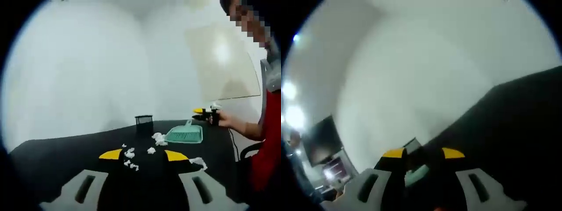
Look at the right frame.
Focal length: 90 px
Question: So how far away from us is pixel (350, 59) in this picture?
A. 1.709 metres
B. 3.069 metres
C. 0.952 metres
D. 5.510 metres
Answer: C.

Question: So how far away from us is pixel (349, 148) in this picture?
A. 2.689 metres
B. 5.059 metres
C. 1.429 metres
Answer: C.

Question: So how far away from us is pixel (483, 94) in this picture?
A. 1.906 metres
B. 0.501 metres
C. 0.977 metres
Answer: B.

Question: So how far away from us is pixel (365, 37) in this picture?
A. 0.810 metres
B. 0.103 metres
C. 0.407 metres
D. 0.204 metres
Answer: A.

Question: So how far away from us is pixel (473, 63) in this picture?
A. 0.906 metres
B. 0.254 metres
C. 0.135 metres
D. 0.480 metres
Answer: D.

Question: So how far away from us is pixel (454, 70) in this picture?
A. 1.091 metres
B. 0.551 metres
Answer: B.

